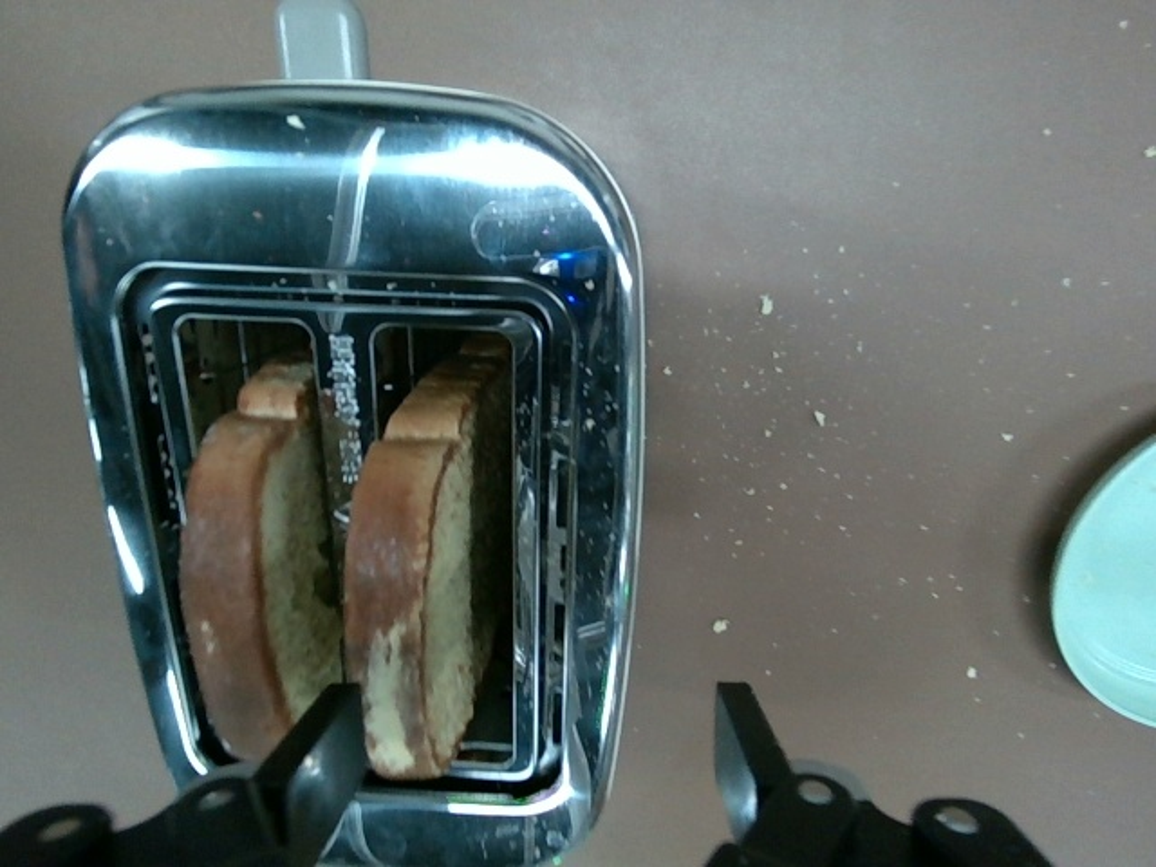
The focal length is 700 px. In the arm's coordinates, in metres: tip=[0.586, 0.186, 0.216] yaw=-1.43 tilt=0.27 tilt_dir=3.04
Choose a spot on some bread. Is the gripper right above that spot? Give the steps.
Bread: at (255, 540)
Spot straight below the gripper: (555, 615)
Error right in the picture ≈ -0.064 m
Error up in the picture ≈ 0.040 m
Picture right, in the arm's axes = (cos(yaw), sin(yaw)) = (cos(-1.43), sin(-1.43)) = (0.140, -0.990)
Picture up, in the arm's axes = (-sin(yaw), cos(yaw)) = (0.990, 0.140)
Move = error right * picture right + error up * picture up = -0.064 * (0.140, -0.990) + 0.040 * (0.990, 0.140) = (0.031, 0.069) m
New position = tip + move = (0.586, 0.186) + (0.031, 0.069) = (0.617, 0.255) m
Length of the move = sqrt(0.031^2 + 0.069^2) = 0.076 m
Lined up (within 0.02 m)? 0.076 >= 0.02, so no
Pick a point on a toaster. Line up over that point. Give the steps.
Toaster: at (354, 226)
Spot straight below the gripper: (555, 615)
Error right in the picture ≈ -0.044 m
Error up in the picture ≈ 0.106 m
Picture right, in the arm's axes = (cos(yaw), sin(yaw)) = (cos(-1.43), sin(-1.43)) = (0.140, -0.990)
Picture up, in the arm's axes = (-sin(yaw), cos(yaw)) = (0.990, 0.140)
Move = error right * picture right + error up * picture up = -0.044 * (0.140, -0.990) + 0.106 * (0.990, 0.140) = (0.099, 0.058) m
New position = tip + move = (0.586, 0.186) + (0.099, 0.058) = (0.685, 0.244) m
Length of the move = sqrt(0.099^2 + 0.058^2) = 0.115 m
Lined up already (within 0.02 m)? 0.115 >= 0.02, so no
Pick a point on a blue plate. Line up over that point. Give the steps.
Blue plate: at (1106, 568)
Spot straight below the gripper: (555, 615)
Error right in the picture ≈ 0.277 m
Error up in the picture ≈ -0.086 m (measured parallel to the ground, though from here the point appears above the landing spot)
Picture right, in the arm's axes = (cos(yaw), sin(yaw)) = (cos(-1.43), sin(-1.43)) = (0.140, -0.990)
Picture up, in the arm's axes = (-sin(yaw), cos(yaw)) = (0.990, 0.140)
Move = error right * picture right + error up * picture up = 0.277 * (0.140, -0.990) + (-0.086) * (0.990, 0.140) = (-0.046, -0.286) m
New position = tip + move = (0.586, 0.186) + (-0.046, -0.286) = (0.540, -0.100) m
Length of the move = sqrt((-0.046)^2 + (-0.286)^2) = 0.290 m
Lined up already (within 0.02 m)? 0.290 >= 0.02, so no
